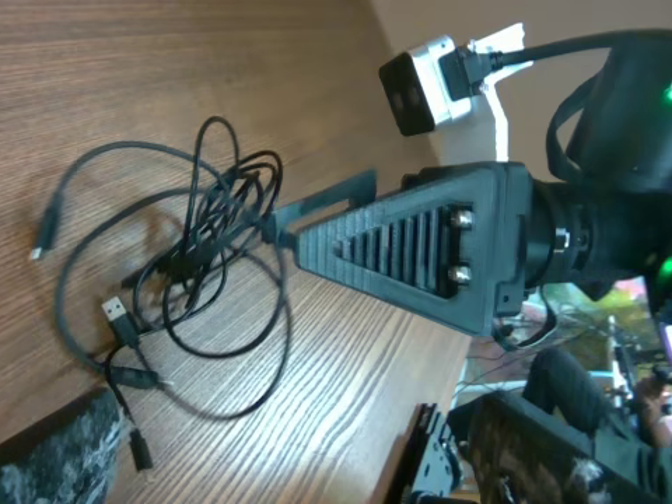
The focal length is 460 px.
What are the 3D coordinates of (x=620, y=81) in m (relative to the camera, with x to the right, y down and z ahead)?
(0.129, -0.077, 0.215)

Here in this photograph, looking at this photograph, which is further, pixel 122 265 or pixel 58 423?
pixel 122 265

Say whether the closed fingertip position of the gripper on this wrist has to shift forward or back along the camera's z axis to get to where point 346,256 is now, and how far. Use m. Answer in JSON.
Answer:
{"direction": "forward", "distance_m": 0.085}

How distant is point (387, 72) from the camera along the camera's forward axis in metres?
0.240

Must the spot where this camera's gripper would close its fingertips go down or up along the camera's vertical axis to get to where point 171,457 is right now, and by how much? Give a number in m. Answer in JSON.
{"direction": "down", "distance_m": 0.102}

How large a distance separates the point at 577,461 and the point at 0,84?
1.081 ft

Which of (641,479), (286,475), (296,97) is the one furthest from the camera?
(641,479)

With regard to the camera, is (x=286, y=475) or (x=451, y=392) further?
(x=451, y=392)

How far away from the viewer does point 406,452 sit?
0.526 m

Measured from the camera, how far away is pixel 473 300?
18.0 centimetres

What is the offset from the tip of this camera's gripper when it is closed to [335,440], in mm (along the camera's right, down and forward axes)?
(7, 145, 335)

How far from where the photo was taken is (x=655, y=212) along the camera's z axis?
9.08 inches

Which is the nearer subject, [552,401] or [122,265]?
[122,265]

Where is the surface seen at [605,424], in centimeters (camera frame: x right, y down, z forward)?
(87.2, 56.2, 152.9)

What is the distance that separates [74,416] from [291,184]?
40.2cm

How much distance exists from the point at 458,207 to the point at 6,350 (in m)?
0.239

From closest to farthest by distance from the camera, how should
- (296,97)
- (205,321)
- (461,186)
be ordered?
(461,186), (205,321), (296,97)

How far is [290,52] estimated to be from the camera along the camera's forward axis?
51.7 centimetres

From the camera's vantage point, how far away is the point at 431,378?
61.9 centimetres

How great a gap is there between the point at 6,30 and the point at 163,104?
0.367 feet

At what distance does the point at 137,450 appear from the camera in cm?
27.2

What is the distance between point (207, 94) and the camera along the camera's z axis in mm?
395

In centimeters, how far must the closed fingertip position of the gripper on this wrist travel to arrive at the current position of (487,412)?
3.8

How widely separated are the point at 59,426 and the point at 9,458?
0.011 metres

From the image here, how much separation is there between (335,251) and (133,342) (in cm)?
17.6

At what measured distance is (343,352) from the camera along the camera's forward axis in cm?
47.2

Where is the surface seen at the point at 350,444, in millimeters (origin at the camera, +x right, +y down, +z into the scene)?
(14, 190, 448)
